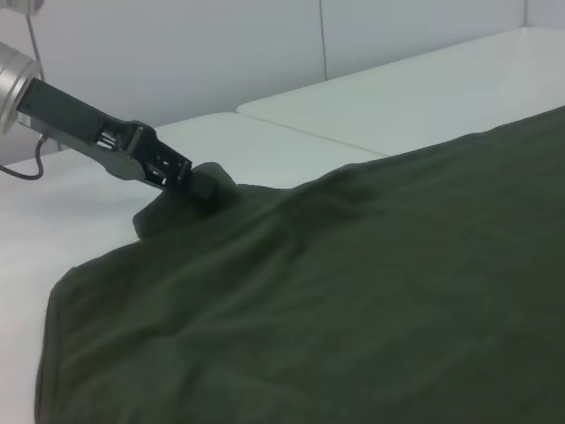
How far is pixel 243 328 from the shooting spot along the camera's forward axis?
0.397m

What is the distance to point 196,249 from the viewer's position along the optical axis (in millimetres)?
486

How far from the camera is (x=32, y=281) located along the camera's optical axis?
0.491 meters

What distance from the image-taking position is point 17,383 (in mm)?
381

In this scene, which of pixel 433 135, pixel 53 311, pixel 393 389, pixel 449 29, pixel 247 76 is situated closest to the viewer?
pixel 393 389

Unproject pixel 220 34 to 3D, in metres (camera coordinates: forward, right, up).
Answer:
(0.882, -0.079, 0.227)

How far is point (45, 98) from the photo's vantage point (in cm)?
50.5

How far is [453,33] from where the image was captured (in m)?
1.096

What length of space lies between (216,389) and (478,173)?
13.25 inches

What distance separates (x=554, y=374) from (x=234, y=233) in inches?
9.59

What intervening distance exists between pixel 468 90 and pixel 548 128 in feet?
0.602

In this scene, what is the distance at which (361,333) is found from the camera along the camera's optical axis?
0.383 m

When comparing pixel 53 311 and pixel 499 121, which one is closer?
pixel 53 311

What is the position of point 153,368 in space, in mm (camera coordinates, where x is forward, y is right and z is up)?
(369, -68, -82)

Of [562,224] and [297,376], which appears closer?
[297,376]

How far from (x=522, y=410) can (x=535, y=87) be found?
0.592 m

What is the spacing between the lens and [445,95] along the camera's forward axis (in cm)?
83.9

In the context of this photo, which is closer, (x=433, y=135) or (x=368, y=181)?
(x=368, y=181)

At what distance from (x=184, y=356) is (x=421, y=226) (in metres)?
0.208

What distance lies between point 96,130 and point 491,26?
0.824m

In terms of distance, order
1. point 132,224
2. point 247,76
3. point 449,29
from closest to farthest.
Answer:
point 132,224, point 247,76, point 449,29

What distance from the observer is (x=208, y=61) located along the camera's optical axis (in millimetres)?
886

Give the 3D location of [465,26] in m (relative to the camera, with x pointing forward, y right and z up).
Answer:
(1.104, 0.293, 0.297)
